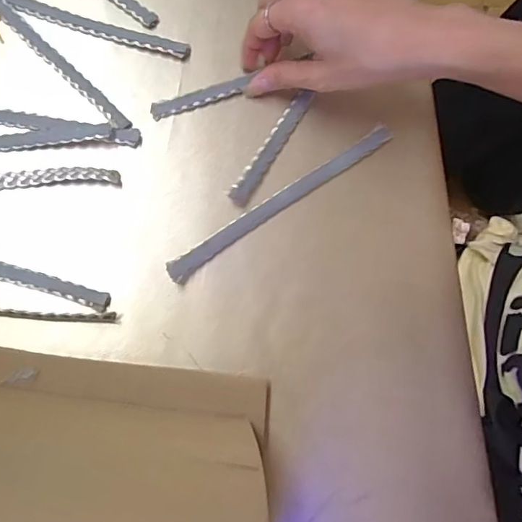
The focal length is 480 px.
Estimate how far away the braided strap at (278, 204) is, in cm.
34.1
